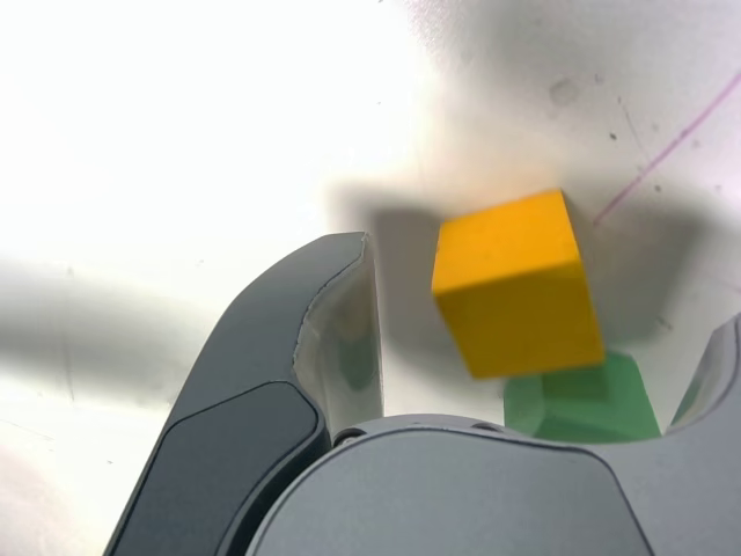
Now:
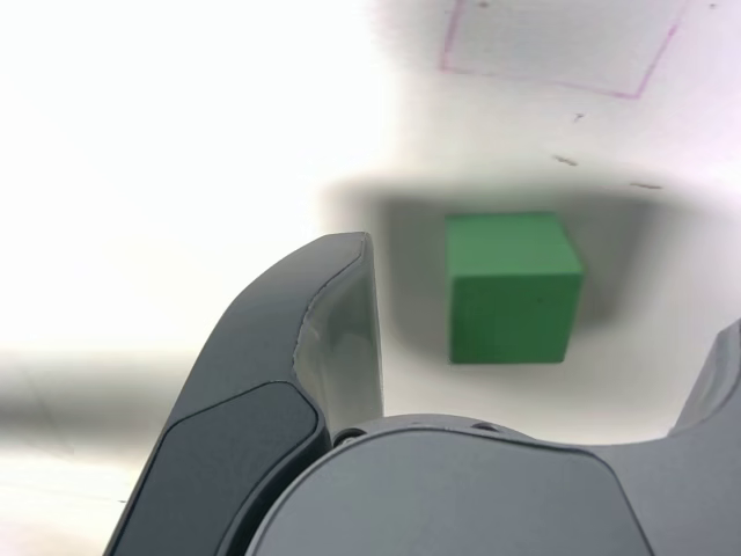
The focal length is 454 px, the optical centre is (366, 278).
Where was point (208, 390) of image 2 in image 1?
on the gripper
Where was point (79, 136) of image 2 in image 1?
[214, 169]
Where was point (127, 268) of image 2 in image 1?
[209, 286]
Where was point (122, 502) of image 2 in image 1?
[109, 462]
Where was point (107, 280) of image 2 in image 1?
[183, 290]
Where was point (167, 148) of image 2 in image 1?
[298, 205]
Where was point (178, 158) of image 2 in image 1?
[306, 216]
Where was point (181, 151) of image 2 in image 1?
[311, 212]
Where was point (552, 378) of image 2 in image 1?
hidden
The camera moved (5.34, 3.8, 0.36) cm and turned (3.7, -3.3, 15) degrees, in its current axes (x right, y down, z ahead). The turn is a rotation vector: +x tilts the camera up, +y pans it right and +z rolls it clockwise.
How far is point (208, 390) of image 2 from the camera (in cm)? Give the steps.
Same point in image 1: it moves with the camera, so can't triangulate
Depth ≈ 7.5 cm
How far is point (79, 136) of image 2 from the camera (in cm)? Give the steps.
Same point in image 1: (214, 169)
Lens distortion: small
Without the rotation = (214, 169) rotated by (-3.7, 3.3, -15) degrees = (225, 239)
Parallax in x = 225 - 79 = 146 px
Pixels from centre = 225 - 366 = -141 px
Depth = (focal length × move right - pixels from centre × move ahead) / parallax = (454 × 5.34 - (-141) × 0.36) / 146 = (2424.36 - (-50.76)) / 146 = 2475.12 / 146 = 17.0 cm
